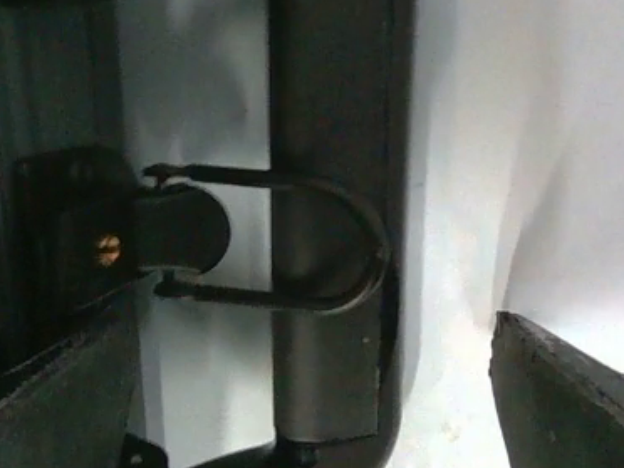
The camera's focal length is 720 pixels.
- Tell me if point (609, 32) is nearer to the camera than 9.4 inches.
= Yep
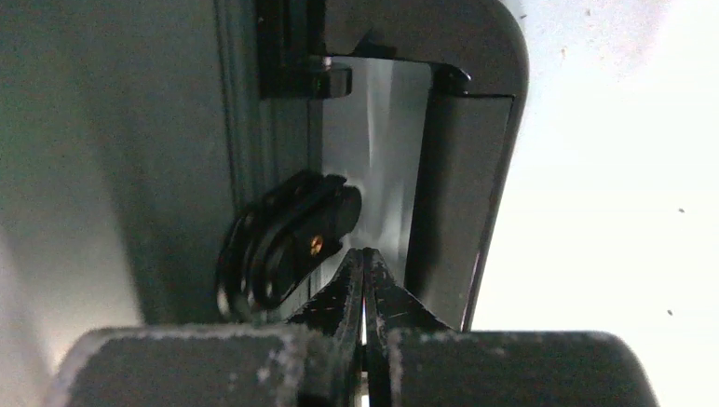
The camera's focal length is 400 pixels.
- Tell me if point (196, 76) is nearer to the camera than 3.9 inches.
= Yep
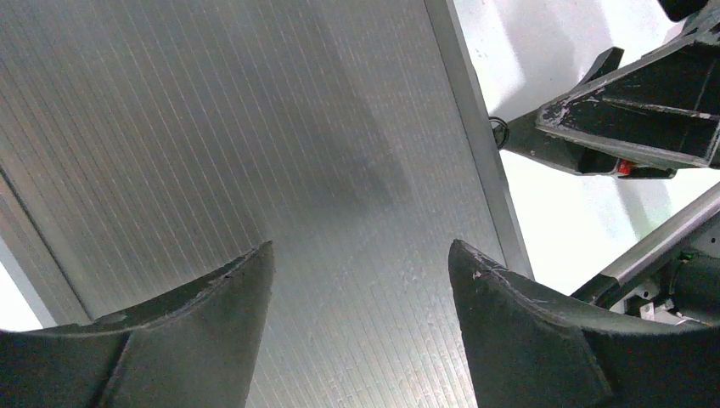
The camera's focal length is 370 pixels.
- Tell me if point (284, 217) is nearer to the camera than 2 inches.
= Nope
